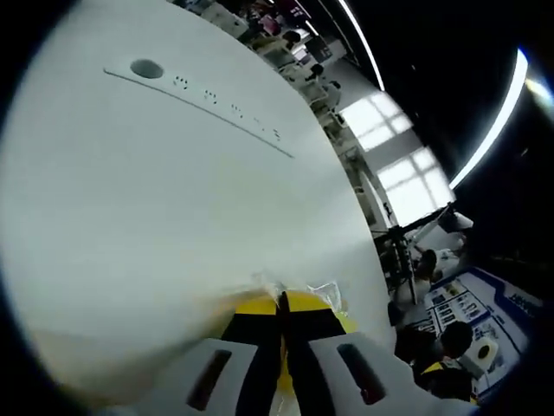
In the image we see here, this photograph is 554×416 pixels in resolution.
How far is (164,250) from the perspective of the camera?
8.6cm

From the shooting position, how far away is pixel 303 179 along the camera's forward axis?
0.952 ft

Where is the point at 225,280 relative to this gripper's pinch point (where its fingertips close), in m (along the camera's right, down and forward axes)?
(-0.033, -0.003, -0.015)

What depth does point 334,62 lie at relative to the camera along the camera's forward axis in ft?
16.056

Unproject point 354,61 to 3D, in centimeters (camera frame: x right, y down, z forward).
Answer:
(249.5, -495.9, 432.3)

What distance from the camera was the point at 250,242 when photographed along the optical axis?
143 millimetres

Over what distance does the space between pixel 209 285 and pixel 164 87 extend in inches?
7.22

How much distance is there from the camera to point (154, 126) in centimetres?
10.7

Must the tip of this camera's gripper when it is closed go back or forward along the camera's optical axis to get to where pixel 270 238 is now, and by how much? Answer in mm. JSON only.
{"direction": "forward", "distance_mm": 40}

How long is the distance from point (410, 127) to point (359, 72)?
2588 millimetres

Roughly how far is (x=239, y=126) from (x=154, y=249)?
0.578 ft

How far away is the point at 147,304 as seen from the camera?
64mm

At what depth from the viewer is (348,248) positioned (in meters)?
0.332

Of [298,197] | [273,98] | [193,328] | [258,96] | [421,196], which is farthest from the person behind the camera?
[421,196]

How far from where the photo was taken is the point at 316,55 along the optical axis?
242.3 cm

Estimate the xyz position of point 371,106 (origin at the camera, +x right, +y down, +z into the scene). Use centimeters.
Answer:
(269.5, -301.1, 432.5)

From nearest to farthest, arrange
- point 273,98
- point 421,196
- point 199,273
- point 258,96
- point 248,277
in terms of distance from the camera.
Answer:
point 199,273
point 248,277
point 258,96
point 273,98
point 421,196

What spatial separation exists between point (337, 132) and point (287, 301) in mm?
4711

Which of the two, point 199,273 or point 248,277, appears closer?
point 199,273

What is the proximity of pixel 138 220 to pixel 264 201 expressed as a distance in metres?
0.121

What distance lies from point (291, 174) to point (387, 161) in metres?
4.916

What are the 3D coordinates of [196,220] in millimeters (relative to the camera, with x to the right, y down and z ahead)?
(-55, 8, 112)

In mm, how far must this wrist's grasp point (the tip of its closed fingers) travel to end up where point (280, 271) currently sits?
32

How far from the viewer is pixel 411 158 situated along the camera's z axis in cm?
376.3

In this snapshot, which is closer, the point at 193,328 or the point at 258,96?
the point at 193,328

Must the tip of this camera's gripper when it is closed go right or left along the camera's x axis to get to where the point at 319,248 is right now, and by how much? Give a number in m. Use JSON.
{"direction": "right", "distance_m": 0.054}

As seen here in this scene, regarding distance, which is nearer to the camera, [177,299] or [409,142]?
[177,299]
